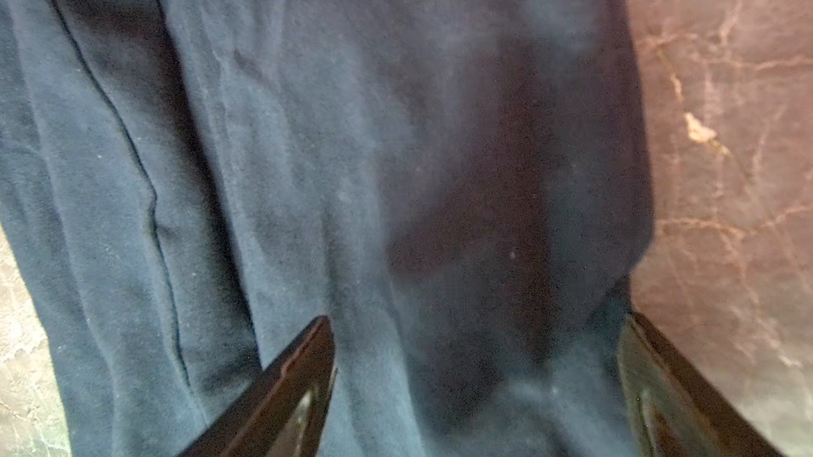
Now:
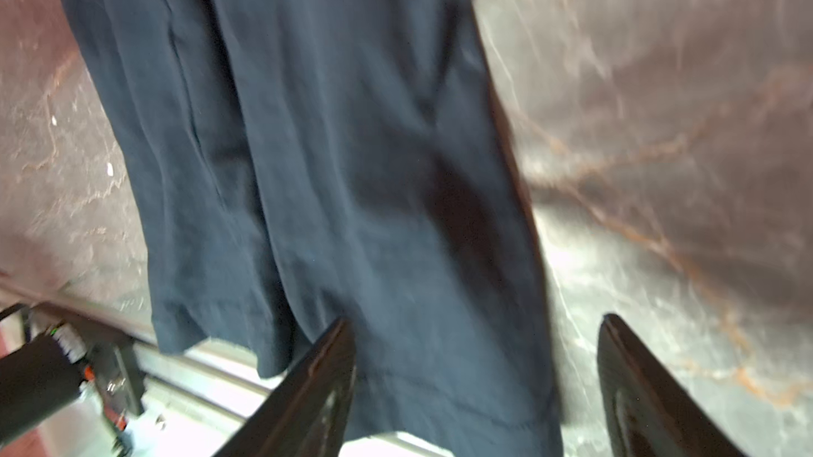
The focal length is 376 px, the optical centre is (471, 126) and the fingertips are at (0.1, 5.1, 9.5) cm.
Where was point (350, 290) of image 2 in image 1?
out of view
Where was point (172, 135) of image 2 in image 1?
[135, 336]
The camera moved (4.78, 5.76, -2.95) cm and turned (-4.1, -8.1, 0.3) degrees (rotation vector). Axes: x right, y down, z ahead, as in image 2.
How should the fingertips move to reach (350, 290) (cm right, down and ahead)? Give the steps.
In image 1: out of view, so can't triangulate
Depth by eye ≈ 16.3 cm
Right of the camera ≈ -5.3 cm
Down from the camera ≈ 6.6 cm
From the fingertips = (right, down, depth) - fingertips = (-5.3, 6.6, 16.3) - (0.1, 5.1, 9.5) = (-5.4, 1.5, 6.8) cm
Between the fingers? no
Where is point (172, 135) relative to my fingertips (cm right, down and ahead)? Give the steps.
In image 1: (135, 336)
Lens distortion: small
With the camera's turn undone = (135, 336) rotated by (4.1, 8.1, -0.3) degrees = (230, 284)
Shift in y = 284 - 135 = 149 px
Pixels from centre = 284 - 126 = 158 px
Depth = (focal length * move down - pixels from centre * move ahead) / shift = (376 * 5.76 - 158 * (-2.95)) / 149 = (2165.76 - (-466.1)) / 149 = 2631.86 / 149 = 17.7 cm
Right of the camera = (x - centre x) * depth / focal length = (172 - 471) * 17.7 / 376 = -14.1 cm
Down from the camera = (y - centre y) * depth / focal length = (135 - 126) * 17.7 / 376 = 0.4 cm
From the fingertips = (right, down, depth) - fingertips = (-14.1, 0.4, 17.7) - (0.1, 5.1, 9.5) = (-14.2, -4.7, 8.2) cm
Between the fingers? no
